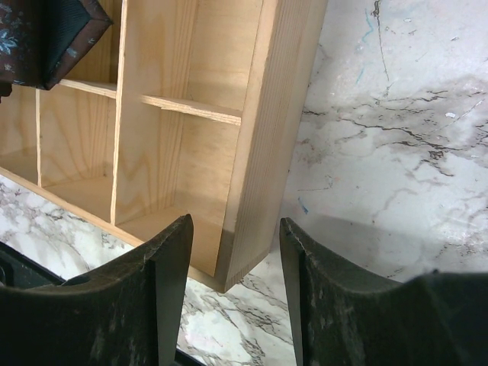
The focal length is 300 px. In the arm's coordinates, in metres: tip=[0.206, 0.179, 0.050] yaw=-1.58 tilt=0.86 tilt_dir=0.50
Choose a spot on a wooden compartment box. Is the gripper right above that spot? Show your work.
Wooden compartment box: at (173, 122)
Going straight down, the gripper lands at: (234, 224)
Offset right in the picture ≈ -0.056 m
Offset up in the picture ≈ 0.053 m
Picture right, in the arm's axes = (cos(yaw), sin(yaw)) = (cos(-1.58), sin(-1.58)) = (-0.009, -1.000)
Picture up, in the arm's axes = (-sin(yaw), cos(yaw)) = (1.000, -0.009)
Move = offset right · picture right + offset up · picture up = -0.056 · (-0.009, -1.000) + 0.053 · (1.000, -0.009) = (0.054, 0.056) m
New position = tip + move = (0.206, 0.179) + (0.054, 0.056) = (0.260, 0.235) m
Length of the move = √(0.054² + 0.056²) = 0.078 m
Lined up (within 0.02 m)? 0.078 ≥ 0.02, so no
